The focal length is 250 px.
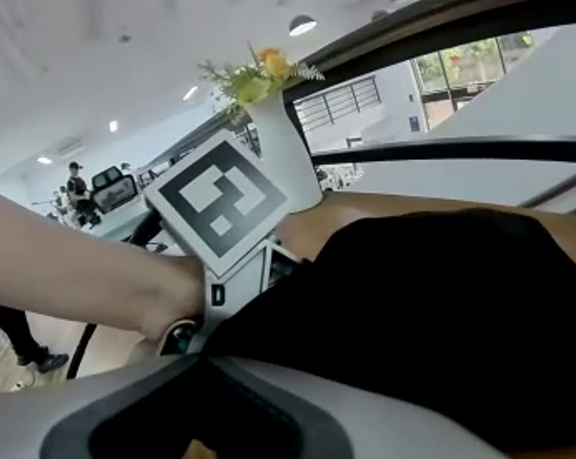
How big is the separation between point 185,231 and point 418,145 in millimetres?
466

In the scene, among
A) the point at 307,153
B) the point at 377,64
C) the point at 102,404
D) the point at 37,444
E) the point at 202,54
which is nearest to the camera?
the point at 37,444

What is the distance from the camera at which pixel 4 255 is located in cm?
9.2

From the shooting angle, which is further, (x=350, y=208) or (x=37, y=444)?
(x=350, y=208)

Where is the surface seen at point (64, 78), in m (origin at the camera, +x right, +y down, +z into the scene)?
(-3.461, -2.618, 2.700)

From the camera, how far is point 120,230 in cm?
111.0

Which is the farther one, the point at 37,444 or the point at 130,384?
the point at 130,384

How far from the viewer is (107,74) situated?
123.43 inches

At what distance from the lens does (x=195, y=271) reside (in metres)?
0.143

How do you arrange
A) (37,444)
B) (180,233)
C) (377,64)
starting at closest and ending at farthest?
(37,444) < (180,233) < (377,64)

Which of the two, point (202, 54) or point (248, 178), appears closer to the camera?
point (248, 178)

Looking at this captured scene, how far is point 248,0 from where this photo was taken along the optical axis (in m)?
3.534

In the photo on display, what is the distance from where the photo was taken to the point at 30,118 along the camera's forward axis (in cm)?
273.3

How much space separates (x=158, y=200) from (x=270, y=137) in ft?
1.351

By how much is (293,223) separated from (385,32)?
1.210 feet

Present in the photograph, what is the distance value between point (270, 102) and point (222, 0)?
15.262ft

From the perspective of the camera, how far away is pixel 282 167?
20.19 inches

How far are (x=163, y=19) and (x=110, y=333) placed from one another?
15.559 feet

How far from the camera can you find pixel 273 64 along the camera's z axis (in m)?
0.394

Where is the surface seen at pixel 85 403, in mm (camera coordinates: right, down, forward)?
(-54, 52, 48)

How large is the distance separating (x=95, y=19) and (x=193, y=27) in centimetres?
163.1

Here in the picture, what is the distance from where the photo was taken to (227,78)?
44.0 cm

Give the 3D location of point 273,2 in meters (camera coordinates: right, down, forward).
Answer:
(0.042, -4.087, 3.773)
